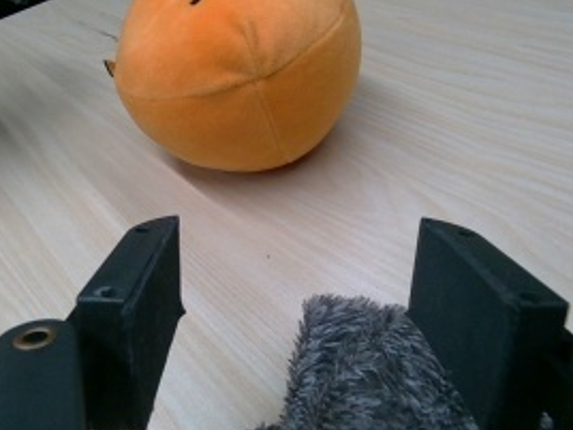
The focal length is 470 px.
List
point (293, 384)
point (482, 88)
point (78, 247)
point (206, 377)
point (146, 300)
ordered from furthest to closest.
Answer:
1. point (482, 88)
2. point (78, 247)
3. point (206, 377)
4. point (293, 384)
5. point (146, 300)

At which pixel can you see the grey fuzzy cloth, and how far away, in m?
[375,396], 0.130 m

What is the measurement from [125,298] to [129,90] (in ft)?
0.559

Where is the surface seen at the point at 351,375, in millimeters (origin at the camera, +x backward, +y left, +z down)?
(-134, -18, 46)

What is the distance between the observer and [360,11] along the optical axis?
0.396 meters

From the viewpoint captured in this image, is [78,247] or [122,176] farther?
[122,176]

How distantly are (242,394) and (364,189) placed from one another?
119mm

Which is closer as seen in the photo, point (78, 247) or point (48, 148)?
point (78, 247)

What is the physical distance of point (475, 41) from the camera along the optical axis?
13.22 inches

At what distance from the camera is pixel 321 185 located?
24.4 cm

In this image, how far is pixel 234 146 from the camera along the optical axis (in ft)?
0.696

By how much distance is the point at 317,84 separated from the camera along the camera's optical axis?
0.675 feet

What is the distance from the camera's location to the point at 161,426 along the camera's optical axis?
160 mm

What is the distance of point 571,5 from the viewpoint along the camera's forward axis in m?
0.359

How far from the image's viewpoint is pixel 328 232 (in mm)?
219

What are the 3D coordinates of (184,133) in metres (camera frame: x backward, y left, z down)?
(-0.209, 0.046, -0.037)

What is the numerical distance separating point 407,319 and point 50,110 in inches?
12.11

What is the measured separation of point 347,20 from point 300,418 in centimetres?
16.5
